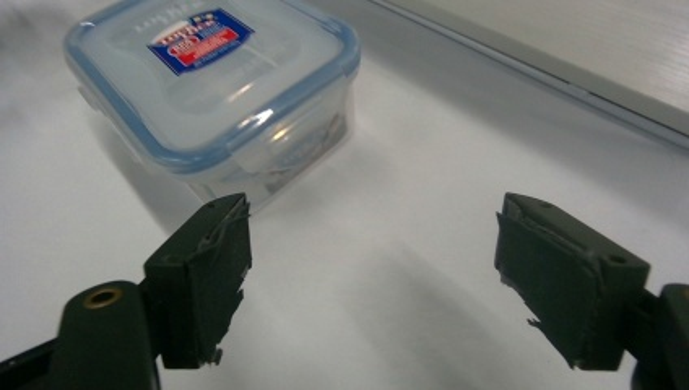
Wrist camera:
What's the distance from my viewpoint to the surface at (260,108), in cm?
12.4 centimetres.

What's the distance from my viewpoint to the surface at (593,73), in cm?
16.3 centimetres.

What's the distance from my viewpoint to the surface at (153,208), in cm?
16.6 centimetres.

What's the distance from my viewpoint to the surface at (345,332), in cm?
12.9 centimetres.

